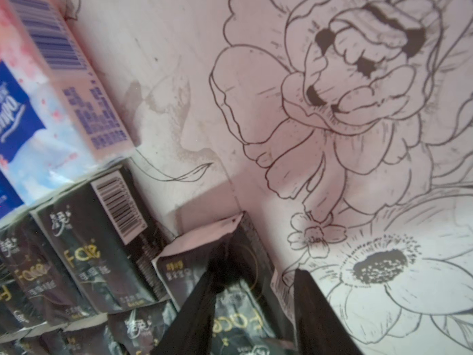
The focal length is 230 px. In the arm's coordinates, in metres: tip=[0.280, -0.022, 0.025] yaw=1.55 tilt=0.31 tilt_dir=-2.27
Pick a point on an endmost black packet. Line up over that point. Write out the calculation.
Endmost black packet: at (237, 321)
Spot straight below the gripper: (256, 284)
Offset right in the image ≈ -0.007 m
Offset up in the image ≈ -0.013 m
Image right, in the arm's axes = (cos(yaw), sin(yaw)) = (cos(1.55), sin(1.55)) = (0.021, 1.000)
Image up, in the arm's axes = (-sin(yaw), cos(yaw)) = (-1.000, 0.021)
Move = offset right × image right + offset up × image up = -0.007 × (0.021, 1.000) + (-0.013) × (-1.000, 0.021) = (0.013, -0.007) m
Target = tip + move = (0.280, -0.022) + (0.013, -0.007) = (0.293, -0.029) m
Length of the move = √(0.013² + (-0.007)²) = 0.015 m
Lined up before moving (within 0.02 m)? 0.015 < 0.02, so yes
